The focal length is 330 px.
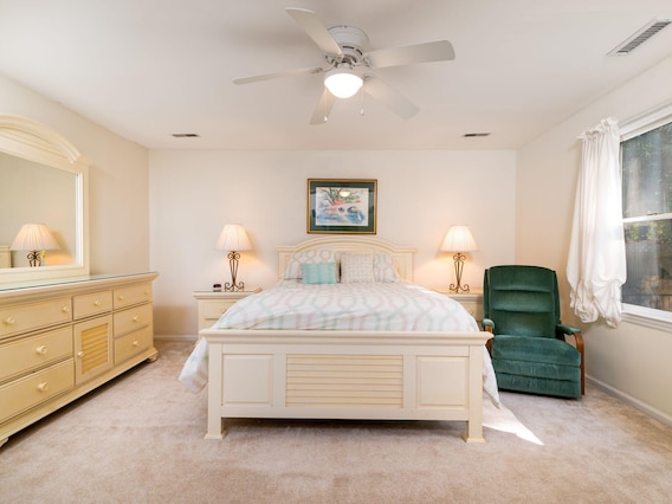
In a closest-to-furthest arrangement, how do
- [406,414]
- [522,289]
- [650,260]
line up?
[406,414] → [650,260] → [522,289]

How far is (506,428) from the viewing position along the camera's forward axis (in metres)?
2.16

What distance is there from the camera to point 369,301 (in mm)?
2315

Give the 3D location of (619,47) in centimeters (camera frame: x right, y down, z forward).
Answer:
(177, -127, 203)

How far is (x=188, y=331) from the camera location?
14.2ft

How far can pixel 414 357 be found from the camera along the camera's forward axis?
81.2 inches

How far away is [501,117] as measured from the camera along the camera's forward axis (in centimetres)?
316

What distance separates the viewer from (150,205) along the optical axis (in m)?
4.36

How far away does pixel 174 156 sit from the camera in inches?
170

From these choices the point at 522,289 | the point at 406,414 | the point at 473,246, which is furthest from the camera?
the point at 473,246

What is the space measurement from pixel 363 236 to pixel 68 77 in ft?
10.3

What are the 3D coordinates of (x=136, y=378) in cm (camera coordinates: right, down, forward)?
(-183, 116, 309)

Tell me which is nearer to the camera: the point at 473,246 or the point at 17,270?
the point at 17,270

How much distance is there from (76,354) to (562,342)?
12.4 ft

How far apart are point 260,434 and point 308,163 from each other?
317cm

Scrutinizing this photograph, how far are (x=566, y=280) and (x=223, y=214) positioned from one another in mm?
4000

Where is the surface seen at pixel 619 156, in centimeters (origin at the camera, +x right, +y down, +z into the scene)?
(229, -77, 262)

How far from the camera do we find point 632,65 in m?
2.25

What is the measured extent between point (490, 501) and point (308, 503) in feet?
2.80

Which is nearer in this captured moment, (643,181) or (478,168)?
(643,181)

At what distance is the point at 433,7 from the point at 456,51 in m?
0.47

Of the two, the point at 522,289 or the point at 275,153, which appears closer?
the point at 522,289

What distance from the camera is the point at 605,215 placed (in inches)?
101
